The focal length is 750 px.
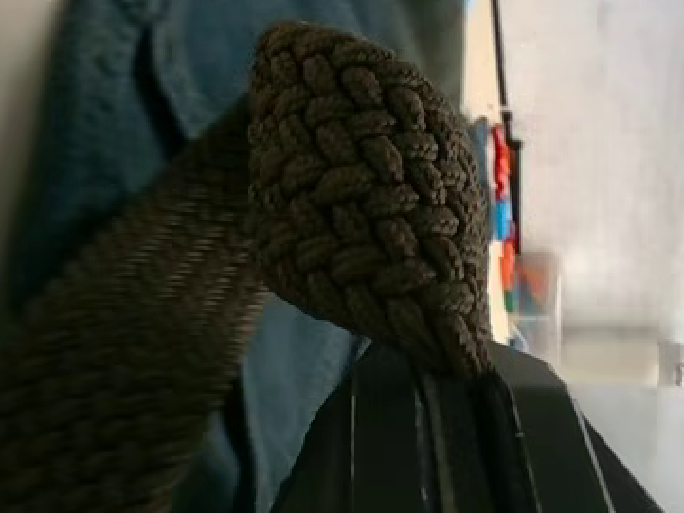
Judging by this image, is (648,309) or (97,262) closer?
(97,262)

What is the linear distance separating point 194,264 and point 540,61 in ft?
2.223

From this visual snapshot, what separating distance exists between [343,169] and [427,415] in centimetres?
2.8

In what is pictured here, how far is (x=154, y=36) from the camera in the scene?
0.147 m

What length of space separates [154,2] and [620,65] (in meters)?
0.661

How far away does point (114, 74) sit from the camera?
0.453ft

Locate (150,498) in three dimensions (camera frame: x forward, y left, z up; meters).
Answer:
(0.093, 0.024, -0.030)

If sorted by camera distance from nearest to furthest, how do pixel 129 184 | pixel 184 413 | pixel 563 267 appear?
pixel 184 413 → pixel 129 184 → pixel 563 267

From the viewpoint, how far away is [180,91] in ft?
0.500

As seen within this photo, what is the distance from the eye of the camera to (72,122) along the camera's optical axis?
0.130 m

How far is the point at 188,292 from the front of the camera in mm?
111

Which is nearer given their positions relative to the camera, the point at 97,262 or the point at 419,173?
the point at 419,173

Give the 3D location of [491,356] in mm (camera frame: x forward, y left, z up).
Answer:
(79, -16, -11)

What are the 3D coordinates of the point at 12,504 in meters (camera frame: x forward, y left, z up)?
(0.092, 0.040, -0.031)

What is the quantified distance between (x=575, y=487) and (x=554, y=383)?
0.049 ft

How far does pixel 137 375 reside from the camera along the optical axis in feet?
0.327

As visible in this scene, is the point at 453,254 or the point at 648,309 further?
the point at 648,309

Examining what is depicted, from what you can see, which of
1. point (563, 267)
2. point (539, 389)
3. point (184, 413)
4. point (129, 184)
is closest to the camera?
point (539, 389)

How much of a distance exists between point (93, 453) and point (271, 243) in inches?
1.42

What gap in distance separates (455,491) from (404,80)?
4.8 cm

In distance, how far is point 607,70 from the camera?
72.1 cm

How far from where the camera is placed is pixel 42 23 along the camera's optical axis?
5.01 inches

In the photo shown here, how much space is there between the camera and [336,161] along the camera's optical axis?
8.2 centimetres
